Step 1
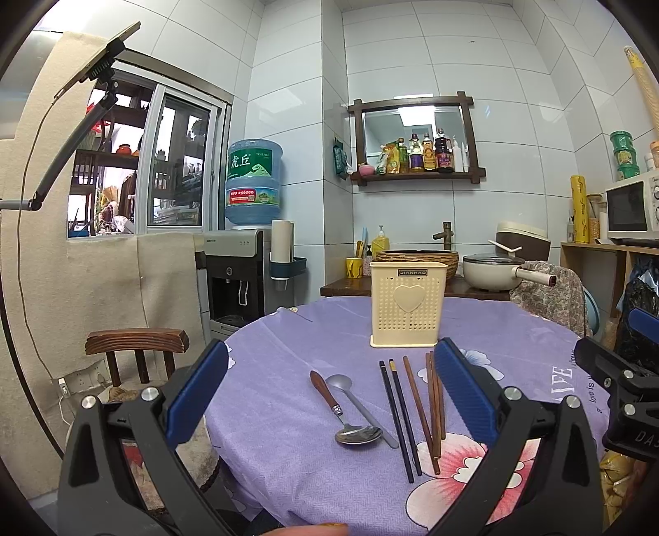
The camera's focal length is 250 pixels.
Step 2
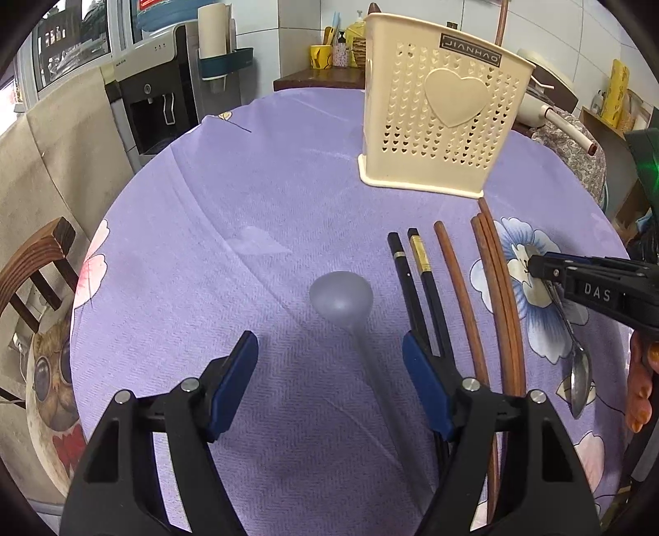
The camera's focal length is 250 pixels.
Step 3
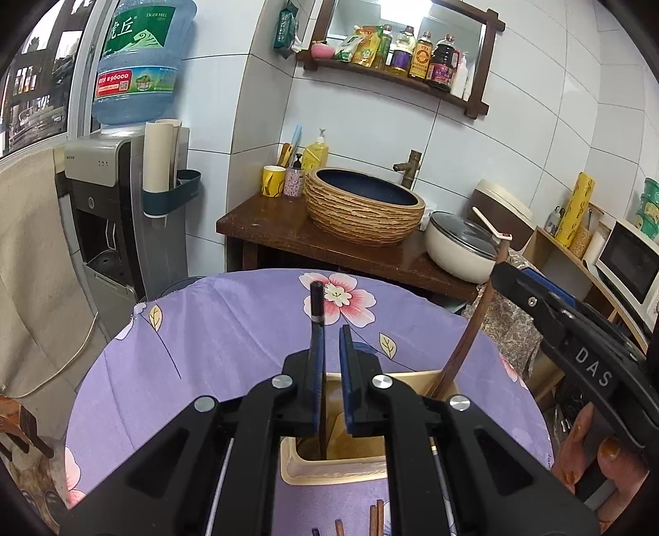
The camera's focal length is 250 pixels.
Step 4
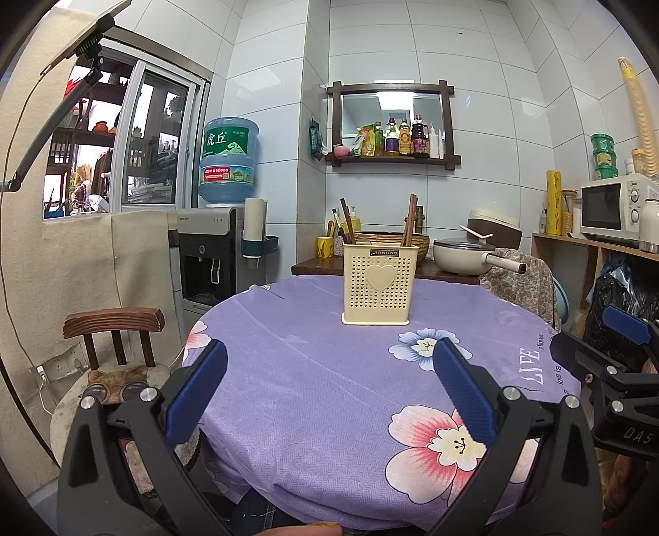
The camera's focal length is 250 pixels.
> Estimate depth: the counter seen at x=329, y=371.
0.317 m
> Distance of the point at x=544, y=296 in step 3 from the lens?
0.096 m
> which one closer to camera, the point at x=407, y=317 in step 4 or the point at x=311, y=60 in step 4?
The point at x=407, y=317 in step 4
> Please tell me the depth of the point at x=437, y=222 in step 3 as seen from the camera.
0.665 m
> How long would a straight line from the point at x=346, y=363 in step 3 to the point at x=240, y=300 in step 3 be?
0.361 m
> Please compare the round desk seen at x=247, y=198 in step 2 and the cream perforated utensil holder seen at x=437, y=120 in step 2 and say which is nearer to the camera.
The cream perforated utensil holder
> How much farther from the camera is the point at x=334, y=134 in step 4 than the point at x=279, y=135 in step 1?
0.194 m
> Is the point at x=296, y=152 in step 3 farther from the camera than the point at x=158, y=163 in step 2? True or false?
True
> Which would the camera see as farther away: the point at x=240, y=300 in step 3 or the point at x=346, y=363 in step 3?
The point at x=240, y=300 in step 3
